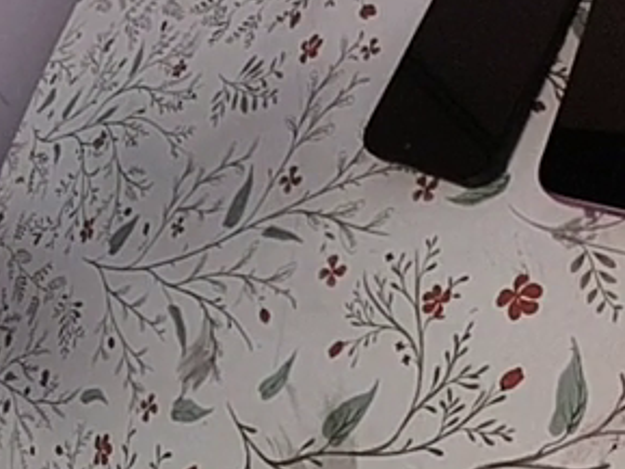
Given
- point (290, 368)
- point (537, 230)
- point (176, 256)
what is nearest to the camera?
point (537, 230)

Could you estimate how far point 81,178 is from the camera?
1.732 ft

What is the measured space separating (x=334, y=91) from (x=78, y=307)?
224 mm

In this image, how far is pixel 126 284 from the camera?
431 millimetres

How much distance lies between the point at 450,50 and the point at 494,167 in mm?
63

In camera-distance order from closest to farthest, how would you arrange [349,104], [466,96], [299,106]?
[466,96] → [349,104] → [299,106]

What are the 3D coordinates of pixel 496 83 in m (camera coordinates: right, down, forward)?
(0.073, -0.061, 0.284)

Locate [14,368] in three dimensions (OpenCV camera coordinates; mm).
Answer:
(-217, 95, 500)

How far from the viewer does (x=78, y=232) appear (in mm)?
498

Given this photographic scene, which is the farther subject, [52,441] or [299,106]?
[52,441]

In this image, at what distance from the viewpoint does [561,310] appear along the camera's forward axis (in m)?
0.24

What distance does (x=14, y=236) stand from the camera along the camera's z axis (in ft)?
1.91

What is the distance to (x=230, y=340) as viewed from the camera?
1.144 feet

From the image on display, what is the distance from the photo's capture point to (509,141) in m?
0.27

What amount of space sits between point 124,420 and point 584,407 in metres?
0.26

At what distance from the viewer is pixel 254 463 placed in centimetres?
30.8

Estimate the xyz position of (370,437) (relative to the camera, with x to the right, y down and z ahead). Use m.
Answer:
(0.023, 0.077, 0.273)

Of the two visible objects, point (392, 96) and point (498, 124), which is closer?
point (498, 124)

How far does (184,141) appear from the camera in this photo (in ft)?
1.45

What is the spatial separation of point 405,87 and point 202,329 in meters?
0.15

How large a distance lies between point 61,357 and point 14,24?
16.84 inches

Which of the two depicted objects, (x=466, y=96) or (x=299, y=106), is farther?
(x=299, y=106)
